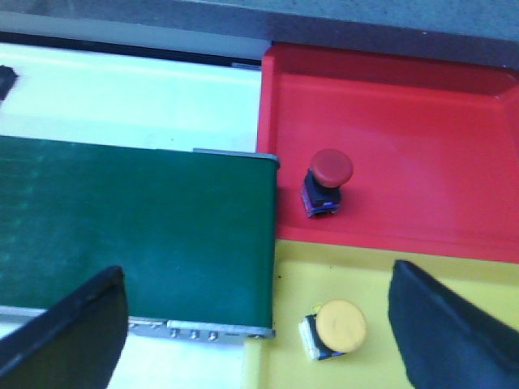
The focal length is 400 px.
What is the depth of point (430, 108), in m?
0.50
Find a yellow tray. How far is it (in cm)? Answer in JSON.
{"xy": [316, 273], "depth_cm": 38.7}
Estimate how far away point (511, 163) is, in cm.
46.7
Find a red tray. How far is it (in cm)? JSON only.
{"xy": [426, 129], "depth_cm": 48.0}
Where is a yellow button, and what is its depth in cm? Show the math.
Location: (339, 322)
Opposite edges: (316, 325), (366, 325)
Size in pixels = 366 - 316 = 50 px
Real size: about 3.7 cm
Distance = focal length * real size / size in pixels = 400 * 3.7 / 50 = 29.6 cm
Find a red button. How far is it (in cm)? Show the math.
Location: (332, 166)
Opposite edges: (316, 153), (345, 182)
Size in pixels = sqrt((345 - 316)^2 + (182 - 153)^2) = 41 px
Real size: about 3.6 cm
Distance = focal length * real size / size in pixels = 400 * 3.6 / 41 = 35.1 cm
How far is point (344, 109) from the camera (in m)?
0.48
